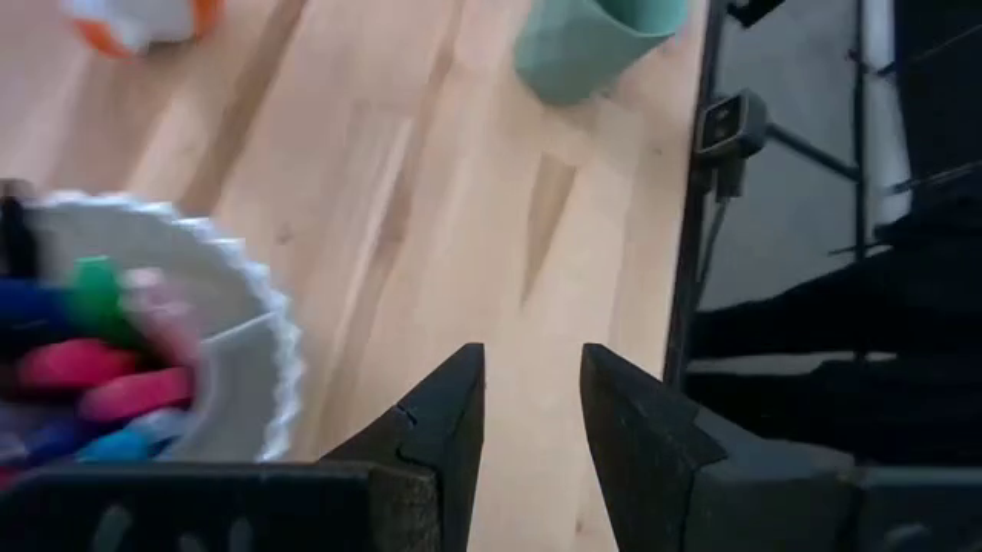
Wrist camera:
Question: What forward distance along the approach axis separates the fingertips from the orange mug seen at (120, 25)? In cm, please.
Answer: Approx. 15.2 cm.

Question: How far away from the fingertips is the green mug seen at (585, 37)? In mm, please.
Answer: Approx. 263 mm.

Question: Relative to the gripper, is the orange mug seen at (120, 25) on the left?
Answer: Yes.

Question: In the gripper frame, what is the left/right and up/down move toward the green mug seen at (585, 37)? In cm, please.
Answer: 4.5 cm right and 9.2 cm up.

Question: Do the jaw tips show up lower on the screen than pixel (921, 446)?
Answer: No.

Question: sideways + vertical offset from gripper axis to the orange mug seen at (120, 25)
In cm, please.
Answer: 18.1 cm left and 8.8 cm up.

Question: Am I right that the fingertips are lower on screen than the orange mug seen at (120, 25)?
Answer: Yes.

